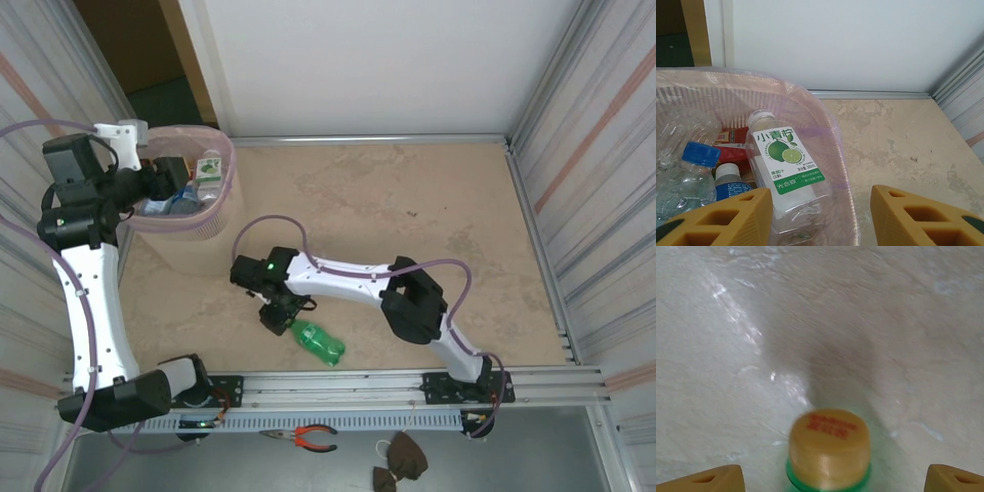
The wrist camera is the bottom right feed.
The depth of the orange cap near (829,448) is 10 centimeters.
